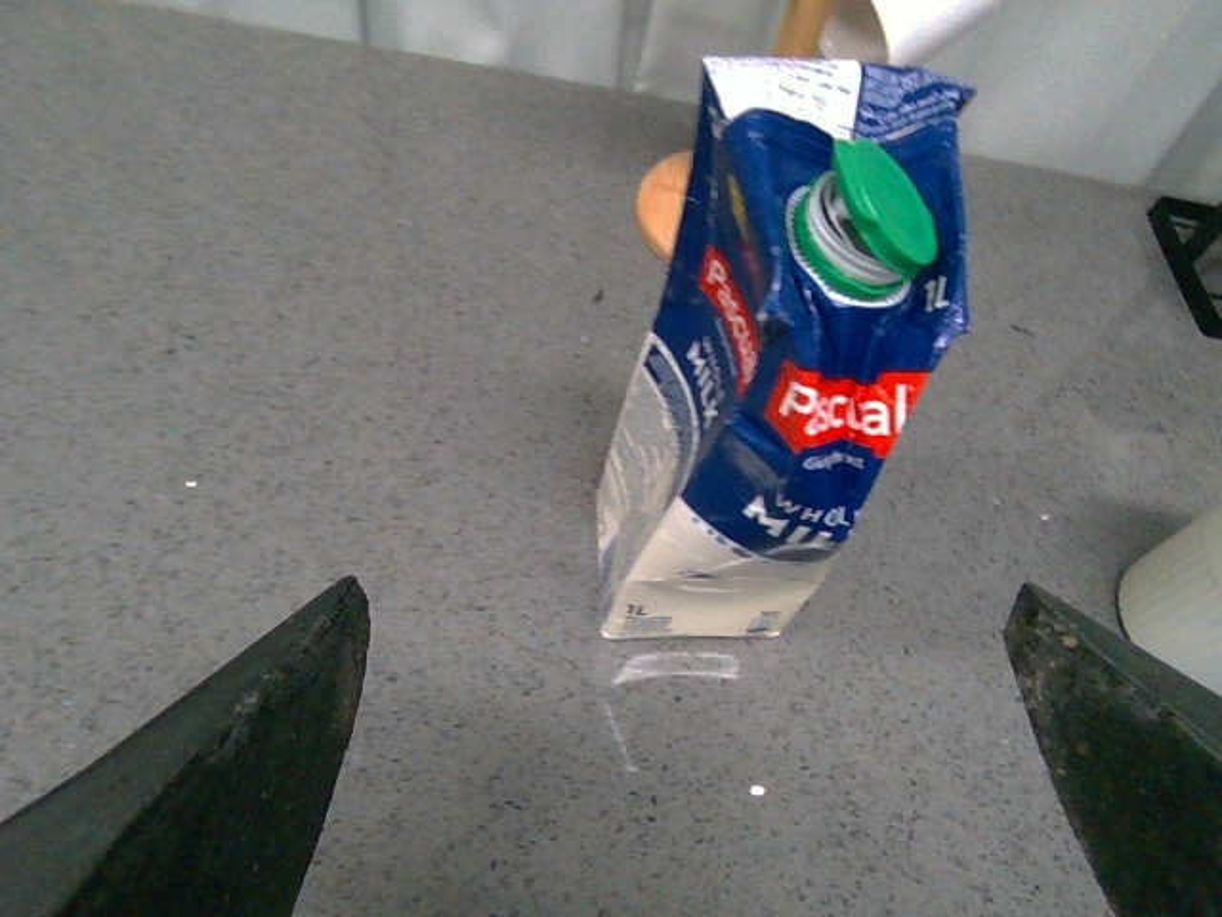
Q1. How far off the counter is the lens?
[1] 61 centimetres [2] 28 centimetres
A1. 2

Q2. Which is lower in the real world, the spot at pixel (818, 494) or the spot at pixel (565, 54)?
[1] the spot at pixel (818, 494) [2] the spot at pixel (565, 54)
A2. 2

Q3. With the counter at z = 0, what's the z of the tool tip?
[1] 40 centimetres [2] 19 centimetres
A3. 2

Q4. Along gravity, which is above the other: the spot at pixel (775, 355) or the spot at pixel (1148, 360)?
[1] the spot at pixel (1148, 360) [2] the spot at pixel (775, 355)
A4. 2

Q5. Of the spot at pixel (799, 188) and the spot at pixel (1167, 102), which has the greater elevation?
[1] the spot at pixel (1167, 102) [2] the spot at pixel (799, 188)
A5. 2

